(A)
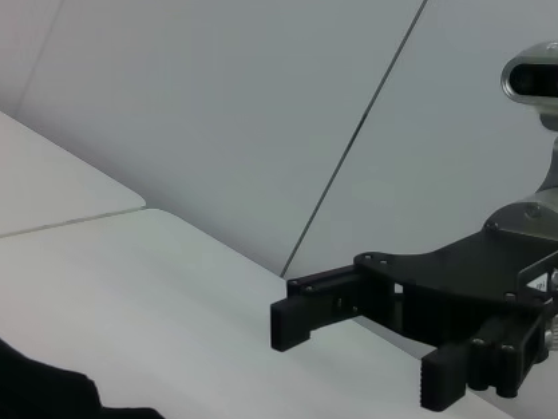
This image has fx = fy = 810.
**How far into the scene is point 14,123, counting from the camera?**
93.9 cm.

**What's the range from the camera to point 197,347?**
63.2 cm.

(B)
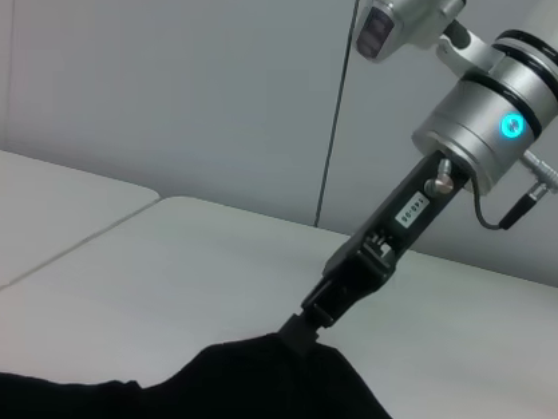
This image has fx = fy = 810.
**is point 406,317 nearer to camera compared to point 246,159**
Yes.

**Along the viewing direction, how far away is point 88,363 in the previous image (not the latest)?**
53.4 cm.

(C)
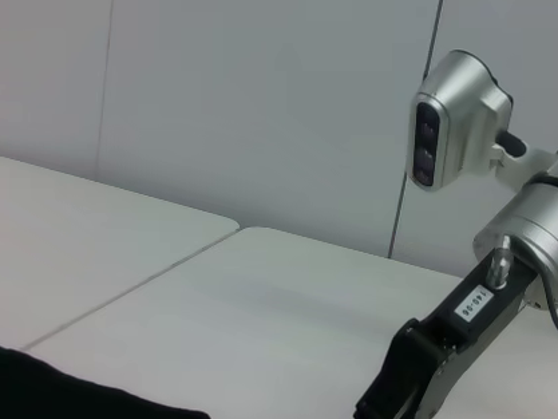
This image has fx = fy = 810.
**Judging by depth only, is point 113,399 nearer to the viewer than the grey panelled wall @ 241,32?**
Yes.

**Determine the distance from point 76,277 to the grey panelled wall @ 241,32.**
36.1 cm.

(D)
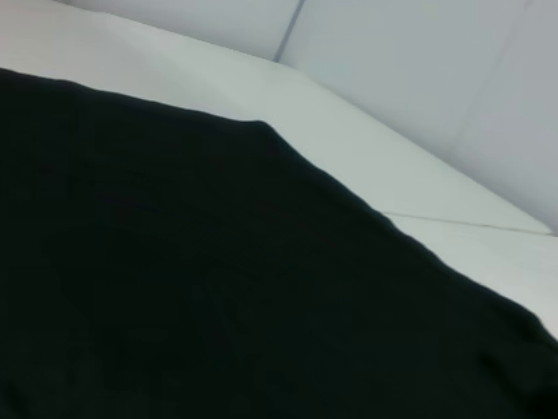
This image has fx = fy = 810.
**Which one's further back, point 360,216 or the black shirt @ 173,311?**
Point 360,216.

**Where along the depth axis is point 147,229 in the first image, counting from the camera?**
82.7 cm.

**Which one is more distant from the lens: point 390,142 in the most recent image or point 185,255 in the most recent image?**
Point 390,142 in the most recent image.

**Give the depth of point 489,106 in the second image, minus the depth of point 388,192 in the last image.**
-41.0 cm.

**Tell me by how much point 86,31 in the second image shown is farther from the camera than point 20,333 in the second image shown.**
34.3 cm.

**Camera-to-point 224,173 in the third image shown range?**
95.7 cm.

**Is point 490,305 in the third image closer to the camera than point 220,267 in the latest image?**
Yes.

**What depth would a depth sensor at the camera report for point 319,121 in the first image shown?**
89.2 cm.

